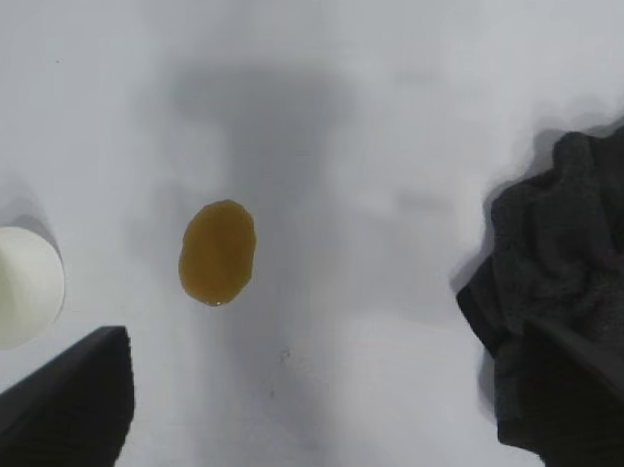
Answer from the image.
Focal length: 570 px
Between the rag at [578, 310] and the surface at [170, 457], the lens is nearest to the rag at [578, 310].
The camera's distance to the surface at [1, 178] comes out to 34.0 cm.
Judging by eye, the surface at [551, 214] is 21.1 cm from the camera.
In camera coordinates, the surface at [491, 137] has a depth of 24.0 cm.
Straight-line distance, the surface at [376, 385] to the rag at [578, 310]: 9.2 cm.
